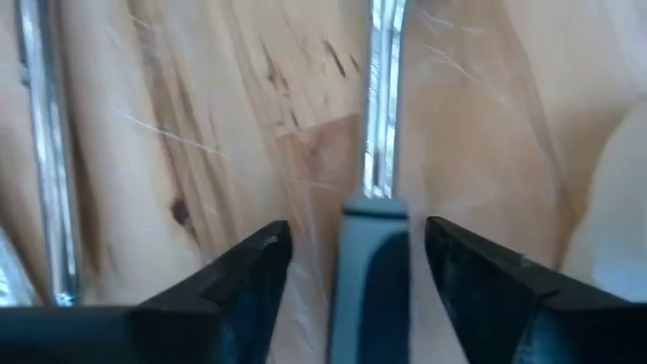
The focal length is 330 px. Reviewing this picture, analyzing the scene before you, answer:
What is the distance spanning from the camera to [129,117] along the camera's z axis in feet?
0.285

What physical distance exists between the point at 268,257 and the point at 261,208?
0.015m

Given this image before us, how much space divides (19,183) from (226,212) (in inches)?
2.17

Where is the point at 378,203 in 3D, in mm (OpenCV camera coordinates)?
(15, 6, 89)

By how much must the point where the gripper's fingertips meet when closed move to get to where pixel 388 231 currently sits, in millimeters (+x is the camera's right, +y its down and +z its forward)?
(8, -4, -18)

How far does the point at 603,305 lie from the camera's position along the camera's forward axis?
0.173ft

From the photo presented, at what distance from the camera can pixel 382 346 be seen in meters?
0.088

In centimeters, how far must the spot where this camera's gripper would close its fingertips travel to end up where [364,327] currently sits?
3.0

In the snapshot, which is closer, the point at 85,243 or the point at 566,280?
the point at 566,280

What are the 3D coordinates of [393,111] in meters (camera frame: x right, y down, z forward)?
(0.020, -0.019, 0.091)

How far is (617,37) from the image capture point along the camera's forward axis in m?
0.105

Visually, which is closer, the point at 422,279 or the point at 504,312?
the point at 504,312

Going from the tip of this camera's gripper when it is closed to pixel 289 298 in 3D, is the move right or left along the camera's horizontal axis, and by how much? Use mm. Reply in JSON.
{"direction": "left", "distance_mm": 20}

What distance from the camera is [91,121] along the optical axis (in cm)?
8.6

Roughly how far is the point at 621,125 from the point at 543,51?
3.5 cm

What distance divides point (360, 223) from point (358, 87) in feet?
0.126

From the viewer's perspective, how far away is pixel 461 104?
100 mm

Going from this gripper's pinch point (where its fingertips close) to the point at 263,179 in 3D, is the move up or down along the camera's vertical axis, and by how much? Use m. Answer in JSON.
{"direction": "up", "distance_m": 0.019}

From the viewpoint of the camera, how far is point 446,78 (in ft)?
0.333

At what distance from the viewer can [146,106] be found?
0.087m

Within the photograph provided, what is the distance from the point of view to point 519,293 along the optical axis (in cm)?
6.2

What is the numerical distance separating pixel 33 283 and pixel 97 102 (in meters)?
0.051

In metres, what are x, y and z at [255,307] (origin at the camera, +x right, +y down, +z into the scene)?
(-0.015, 0.029, 0.074)

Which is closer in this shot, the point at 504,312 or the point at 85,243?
the point at 504,312

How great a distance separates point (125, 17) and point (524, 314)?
4.70 inches
